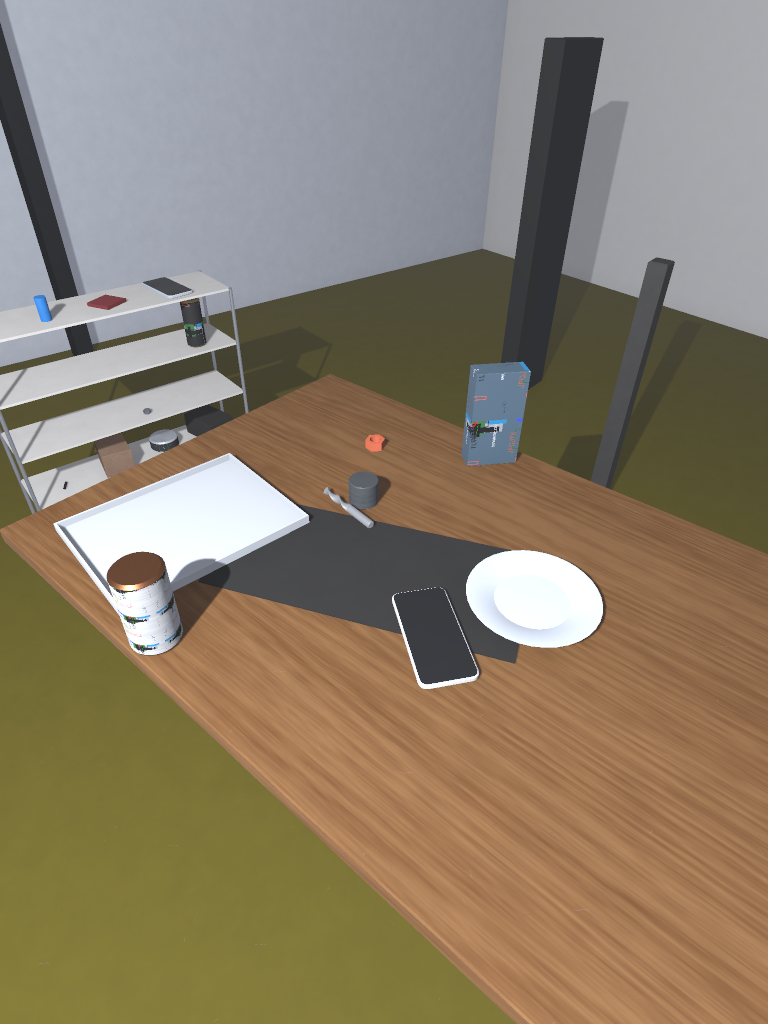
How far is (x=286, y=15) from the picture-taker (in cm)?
316.6

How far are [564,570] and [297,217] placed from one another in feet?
11.35

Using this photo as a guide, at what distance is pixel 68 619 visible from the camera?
71.63 inches

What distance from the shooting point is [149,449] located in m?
1.95

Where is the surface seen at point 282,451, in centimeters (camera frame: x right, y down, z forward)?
(-18.8, -11.2, 116.8)

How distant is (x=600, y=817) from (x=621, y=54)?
166.87 inches

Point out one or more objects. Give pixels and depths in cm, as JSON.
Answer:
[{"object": "tray", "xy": [183, 522], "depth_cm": 99.2}]

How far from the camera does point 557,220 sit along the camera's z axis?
2.53 metres

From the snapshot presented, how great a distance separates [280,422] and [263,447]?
0.10 m

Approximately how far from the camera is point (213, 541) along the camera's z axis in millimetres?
957

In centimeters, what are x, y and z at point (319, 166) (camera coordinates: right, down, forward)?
(-37.5, -200.9, 366.9)

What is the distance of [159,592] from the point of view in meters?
0.74

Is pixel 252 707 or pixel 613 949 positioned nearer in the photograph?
pixel 613 949

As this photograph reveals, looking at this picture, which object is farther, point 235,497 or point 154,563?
point 235,497

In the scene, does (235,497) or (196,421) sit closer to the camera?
(235,497)

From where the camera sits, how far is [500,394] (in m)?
1.06

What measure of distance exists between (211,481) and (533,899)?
77.8cm

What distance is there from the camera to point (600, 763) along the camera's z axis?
0.68 meters
